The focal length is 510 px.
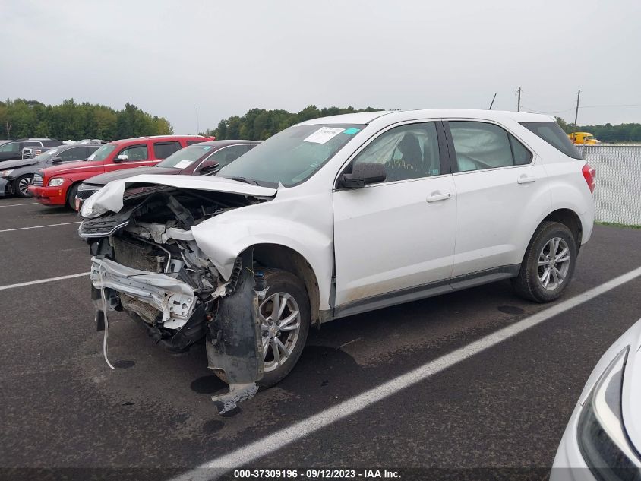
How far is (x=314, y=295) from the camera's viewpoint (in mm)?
3676

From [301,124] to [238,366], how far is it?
2.53m

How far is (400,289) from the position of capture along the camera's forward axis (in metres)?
4.12

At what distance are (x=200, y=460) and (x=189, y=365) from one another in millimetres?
1211

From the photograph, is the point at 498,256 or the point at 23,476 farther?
the point at 498,256

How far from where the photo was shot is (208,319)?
10.6 feet

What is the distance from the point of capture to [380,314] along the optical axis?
16.0 ft

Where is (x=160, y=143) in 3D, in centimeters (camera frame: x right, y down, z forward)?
(-376, -229, 1197)

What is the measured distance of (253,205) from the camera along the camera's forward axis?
11.2 ft

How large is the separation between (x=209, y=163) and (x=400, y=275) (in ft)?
14.1

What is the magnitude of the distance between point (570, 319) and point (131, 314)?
3818mm

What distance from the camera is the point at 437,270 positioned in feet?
14.0

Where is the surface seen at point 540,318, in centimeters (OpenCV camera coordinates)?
(204, 72, 473)

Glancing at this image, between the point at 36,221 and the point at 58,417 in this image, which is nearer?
the point at 58,417

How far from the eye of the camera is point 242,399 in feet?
10.5

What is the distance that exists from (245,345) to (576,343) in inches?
108

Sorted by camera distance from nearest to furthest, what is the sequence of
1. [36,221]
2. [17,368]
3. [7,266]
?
1. [17,368]
2. [7,266]
3. [36,221]

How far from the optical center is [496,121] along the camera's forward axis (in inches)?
190

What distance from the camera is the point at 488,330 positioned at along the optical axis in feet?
14.6

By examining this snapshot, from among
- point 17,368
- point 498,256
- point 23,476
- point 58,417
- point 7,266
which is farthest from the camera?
point 7,266

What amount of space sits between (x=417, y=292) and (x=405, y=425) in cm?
142

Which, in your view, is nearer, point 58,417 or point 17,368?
point 58,417

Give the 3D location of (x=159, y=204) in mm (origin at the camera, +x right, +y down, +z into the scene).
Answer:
(-1144, -253, 3606)
